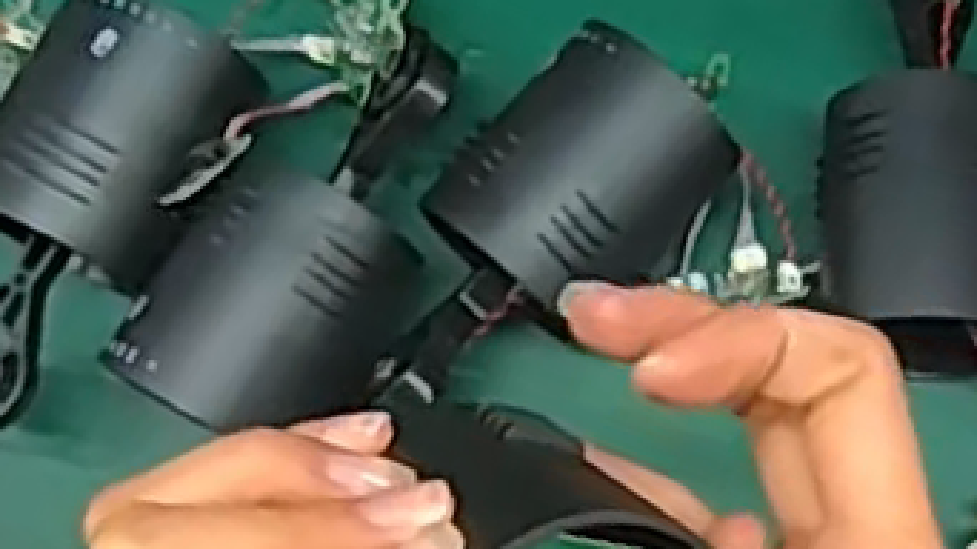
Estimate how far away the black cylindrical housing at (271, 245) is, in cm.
41.9
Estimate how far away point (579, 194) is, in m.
0.40
